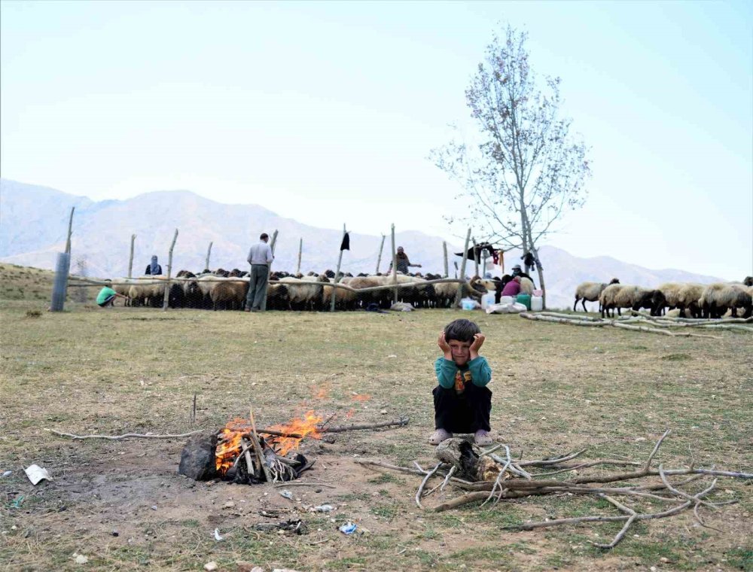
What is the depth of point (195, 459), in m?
4.04
